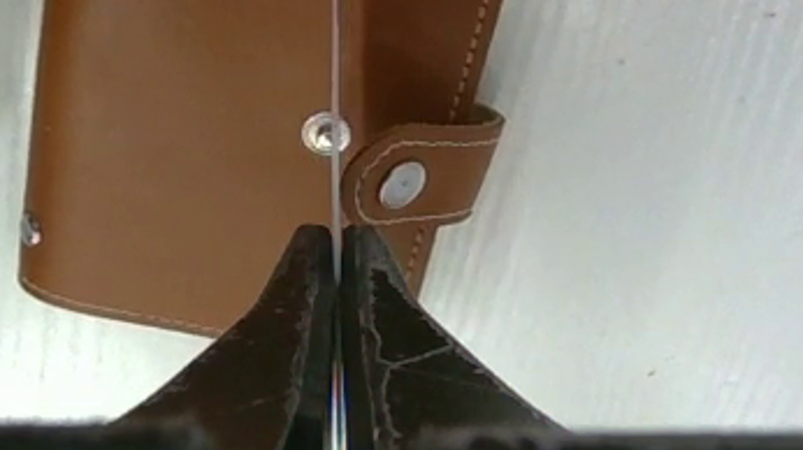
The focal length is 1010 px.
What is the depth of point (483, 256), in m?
0.212
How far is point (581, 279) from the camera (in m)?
0.213
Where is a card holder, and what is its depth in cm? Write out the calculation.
Pixel: (205, 105)
Edge pixels: (40, 46), (475, 97)
Size in pixels = sqrt((475 - 40)^2 + (97 - 46)^2) = 438 px
Physical size ≈ 8.1 cm
Depth = focal length * physical size / size in pixels = 1010 * 8.1 / 438 = 18.7 cm
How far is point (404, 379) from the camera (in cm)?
8.8
